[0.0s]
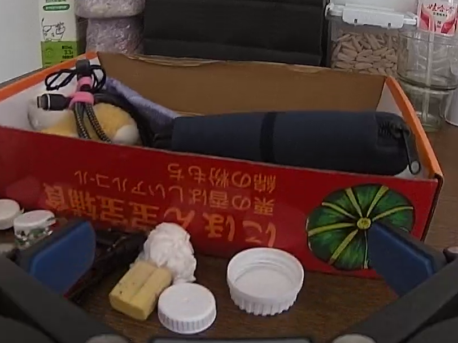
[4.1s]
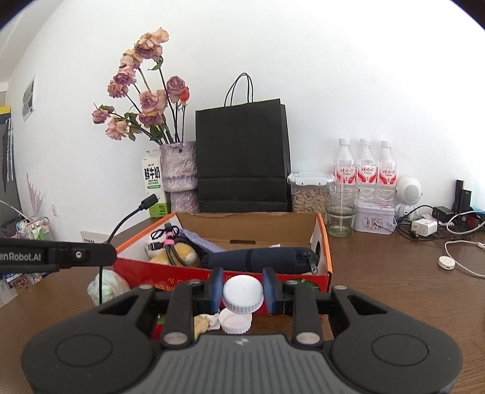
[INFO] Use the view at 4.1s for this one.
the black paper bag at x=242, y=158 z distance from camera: 57.9 cm
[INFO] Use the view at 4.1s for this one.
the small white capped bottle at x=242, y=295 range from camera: 11.6 cm
